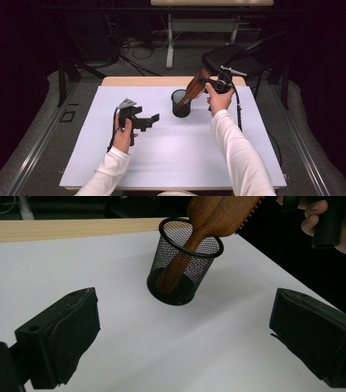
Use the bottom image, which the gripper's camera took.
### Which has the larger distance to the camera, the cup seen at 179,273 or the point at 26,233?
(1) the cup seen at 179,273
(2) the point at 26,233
2

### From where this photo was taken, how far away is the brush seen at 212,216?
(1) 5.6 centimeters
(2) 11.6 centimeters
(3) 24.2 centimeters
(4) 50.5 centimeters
3

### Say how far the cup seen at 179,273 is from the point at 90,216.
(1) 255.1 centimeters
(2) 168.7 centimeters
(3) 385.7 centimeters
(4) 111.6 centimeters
2

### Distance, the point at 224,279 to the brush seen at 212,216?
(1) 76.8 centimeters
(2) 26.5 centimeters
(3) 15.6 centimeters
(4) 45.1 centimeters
3

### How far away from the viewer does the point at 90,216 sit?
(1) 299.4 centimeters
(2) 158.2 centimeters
2

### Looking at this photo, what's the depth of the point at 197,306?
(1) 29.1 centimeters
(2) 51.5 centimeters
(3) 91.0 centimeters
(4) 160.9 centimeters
1

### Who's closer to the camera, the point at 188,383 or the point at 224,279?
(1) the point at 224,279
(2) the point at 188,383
2

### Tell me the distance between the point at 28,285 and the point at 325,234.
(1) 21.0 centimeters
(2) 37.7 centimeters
2

